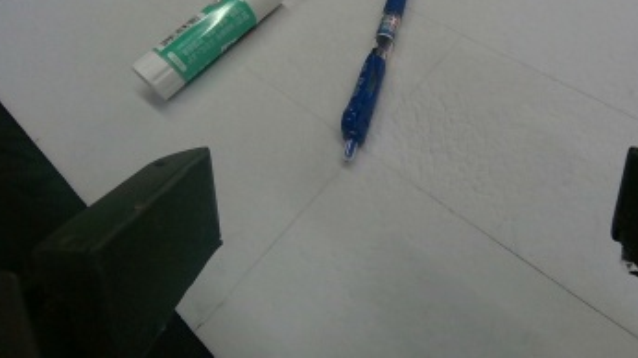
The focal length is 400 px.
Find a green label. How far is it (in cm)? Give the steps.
Pixel: (203, 39)
Edge pixels: (170, 65), (244, 4)
Apparent size = sqrt((244 - 170)^2 + (65 - 4)^2) = 96 px
True size: about 5.5 cm
Distance from the camera = focal length * true size / apparent size = 400 * 5.5 / 96 = 22.9 cm
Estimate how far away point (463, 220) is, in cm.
18.0
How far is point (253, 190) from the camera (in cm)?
19.8
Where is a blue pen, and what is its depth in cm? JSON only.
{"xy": [356, 113], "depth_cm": 19.8}
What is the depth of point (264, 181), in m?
0.200
